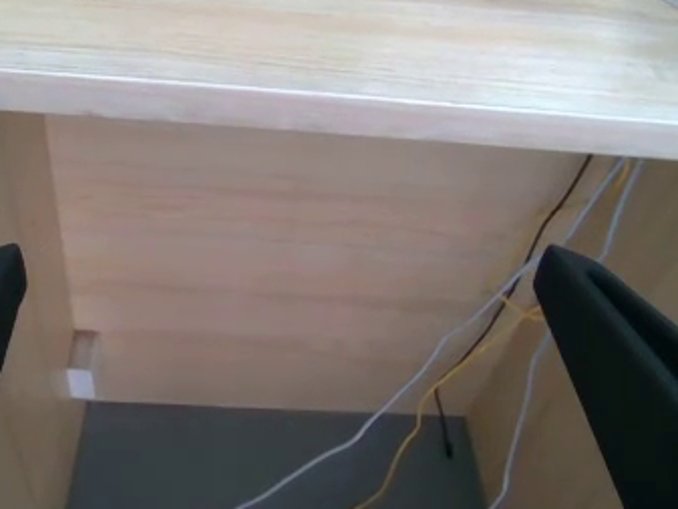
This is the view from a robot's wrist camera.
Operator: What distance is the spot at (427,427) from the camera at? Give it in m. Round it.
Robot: 1.25 m
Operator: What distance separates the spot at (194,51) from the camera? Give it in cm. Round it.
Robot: 28 cm
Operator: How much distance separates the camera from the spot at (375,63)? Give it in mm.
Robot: 295 mm
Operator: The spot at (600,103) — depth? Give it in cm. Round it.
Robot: 30 cm
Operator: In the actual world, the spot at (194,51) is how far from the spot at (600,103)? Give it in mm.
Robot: 172 mm
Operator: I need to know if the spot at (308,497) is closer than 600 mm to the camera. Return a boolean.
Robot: False
